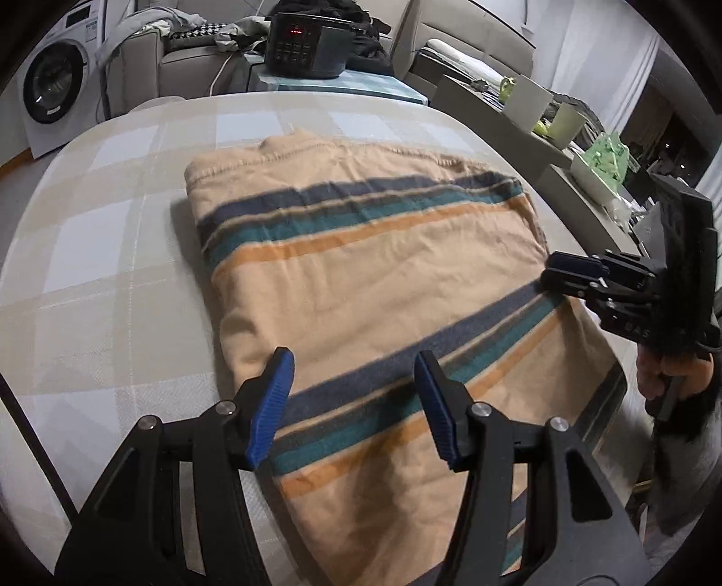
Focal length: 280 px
nearer of pixel <301, 412> and pixel <501, 70> ... pixel <301, 412>
further back: pixel <466, 438> or pixel <460, 231> ... pixel <460, 231>
3D distance between pixel <391, 368> and pixel <466, 438> (cm) ... 7
sensor-to-pixel <391, 368> distance (cm) ... 13
pixel <178, 157> camera depth (cm) ... 21
pixel <164, 360> camera depth (cm) ... 12
